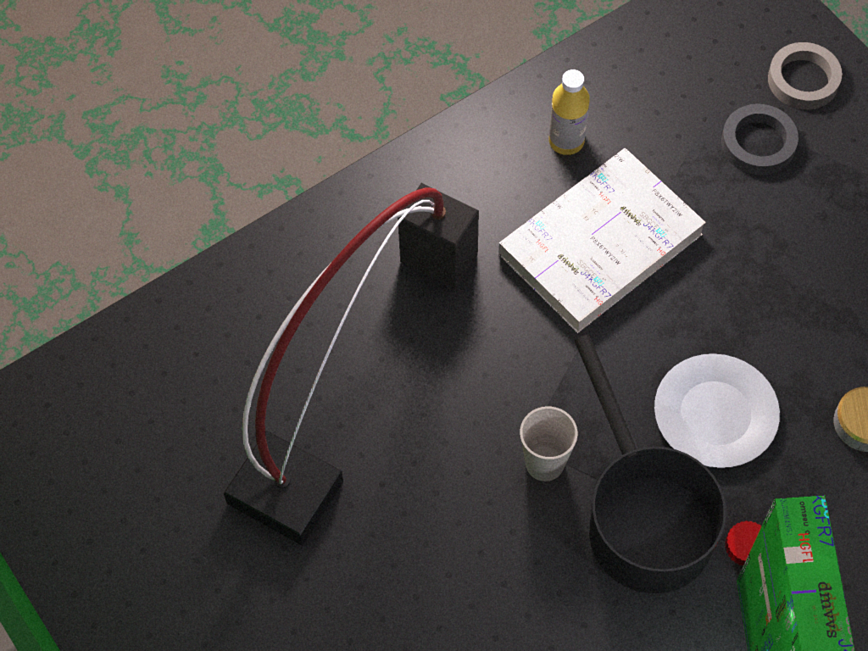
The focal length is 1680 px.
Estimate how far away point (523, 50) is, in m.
3.726
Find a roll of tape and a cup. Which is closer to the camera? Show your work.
Roll of tape: at (768, 119), depth ≈ 251.5 cm
Cup: at (548, 442), depth ≈ 227.6 cm
Comparison: 227.6 < 251.5
Closer: cup
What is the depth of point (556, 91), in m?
2.415
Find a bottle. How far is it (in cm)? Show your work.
Position in the image: (569, 114)
Edge pixels: (551, 110), (588, 114)
Span in pixels = √((588 − 551)² + (114 − 110)²) = 37 px
Real span ≈ 5.4 cm
Depth = focal length × real span ÷ span in pixels = 1680 × 5.4 ÷ 37 = 245.2 cm
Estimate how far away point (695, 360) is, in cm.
233.2
